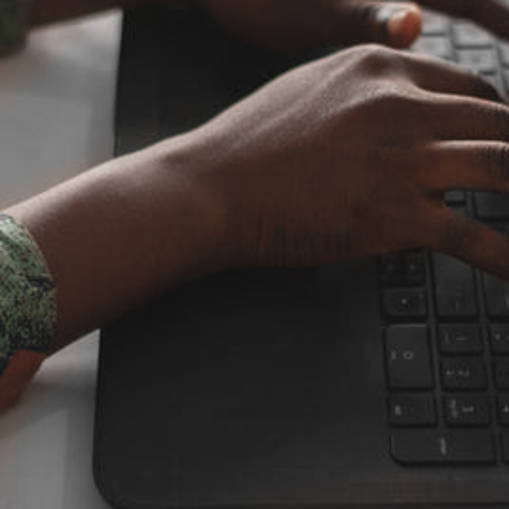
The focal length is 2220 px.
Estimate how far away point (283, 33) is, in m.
1.017
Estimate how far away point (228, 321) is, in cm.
89.3
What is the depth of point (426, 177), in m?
0.906
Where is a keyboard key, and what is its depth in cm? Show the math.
Pixel: (441, 447)
Endpoints: (392, 445), (492, 449)
Size in the image = √((492 − 392)² + (449 − 445)²) = 100 px
Actual size ≈ 3.9 cm
Depth = focal length × actual size / size in the image = 2220 × 3.9 / 100 = 86.6 cm
